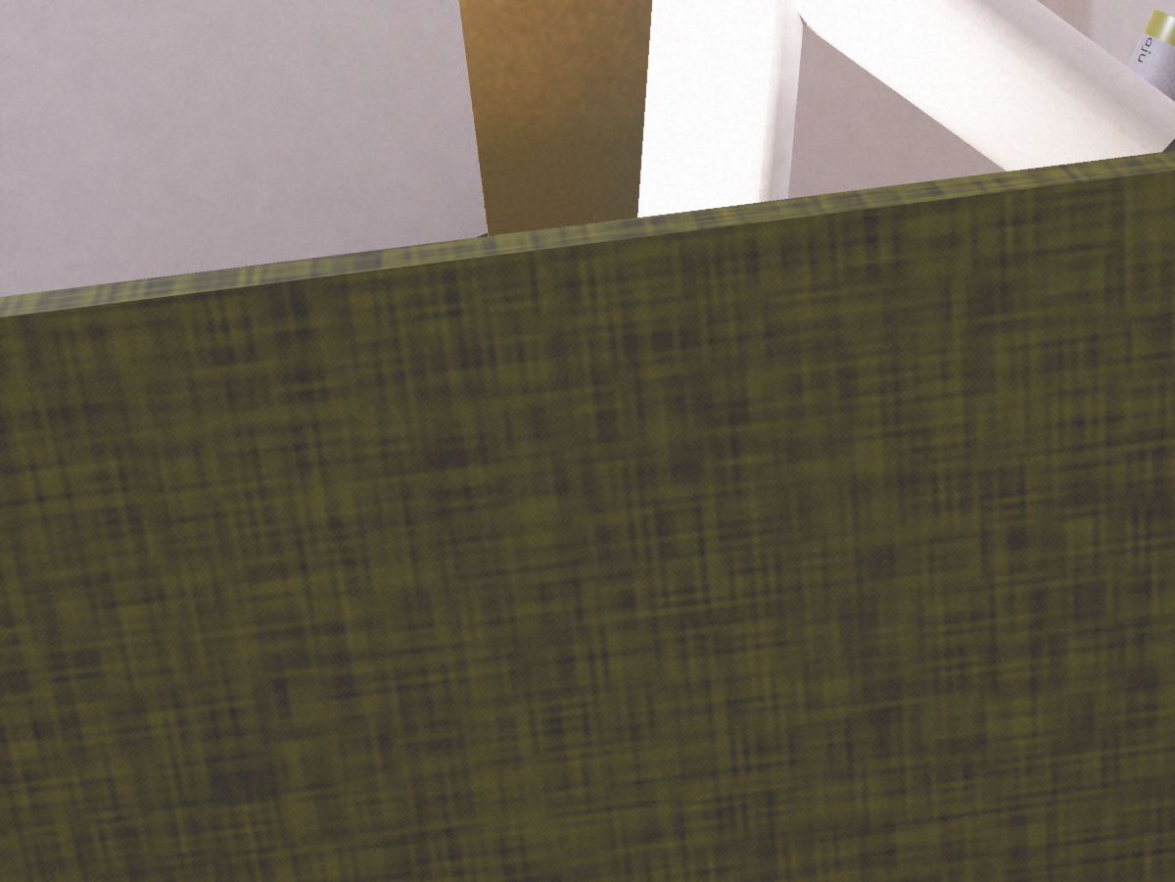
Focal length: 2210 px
Question: At what distance from the camera does pixel (1150,296) appear (m)? Number only.
Answer: 0.724

Question: which is deeper pixel (1172,90) or pixel (1122,142)
Answer: pixel (1172,90)

Question: Please compare pixel (28,302) and pixel (805,60) and say which is nearer to the camera.
Answer: pixel (28,302)

Question: Pixel (460,116) vs pixel (1147,618): is the first one farther from the camera? Write 1 for yes and 0 for no.
Answer: 1

Question: If you stretched a string from pixel (1122,142) straight to pixel (1150,296), how long would it be (m)? Number only.
Answer: 0.375

Question: Pixel (28,302) and pixel (1172,90): distance (m)? Number only.
Answer: 0.809

